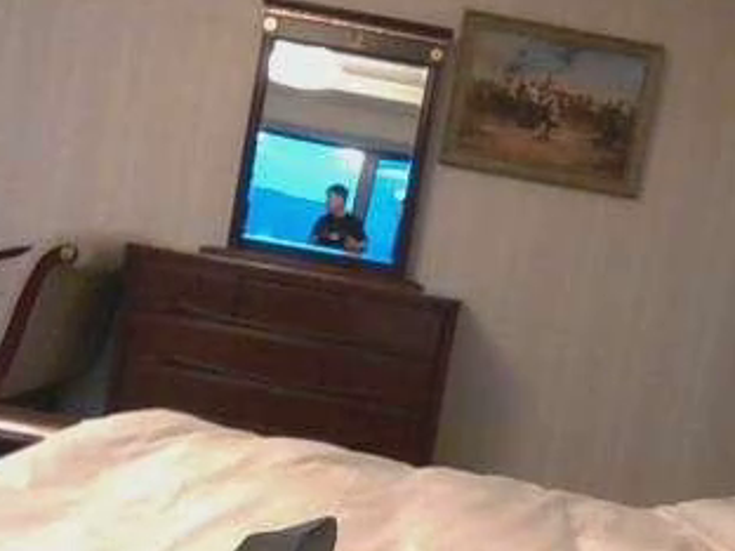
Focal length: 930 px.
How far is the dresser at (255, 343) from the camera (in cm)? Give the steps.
Physical span ≈ 109.5 cm
Endpoints: (121, 319), (443, 378)
Span in pixels = sqrt((443 - 121)^2 + (378 - 319)^2) = 327 px
Distance from the camera = focal length * physical span / span in pixels = 930 * 109.5 / 327 = 311.4 cm
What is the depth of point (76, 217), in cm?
354.1
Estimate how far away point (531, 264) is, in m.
3.65
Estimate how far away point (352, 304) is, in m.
3.15
